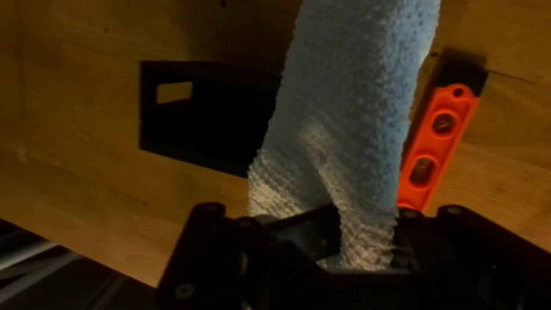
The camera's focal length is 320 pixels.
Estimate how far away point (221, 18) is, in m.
0.37
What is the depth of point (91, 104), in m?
0.46
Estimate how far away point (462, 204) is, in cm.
36.1
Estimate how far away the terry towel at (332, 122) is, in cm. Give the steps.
Physical size: about 5.9 cm
Edges: (275, 112), (406, 137)
Apparent size = sqrt((406 - 275)^2 + (137 - 112)^2) = 133 px
Distance = focal length * physical size / apparent size = 320 * 5.9 / 133 = 14.2 cm
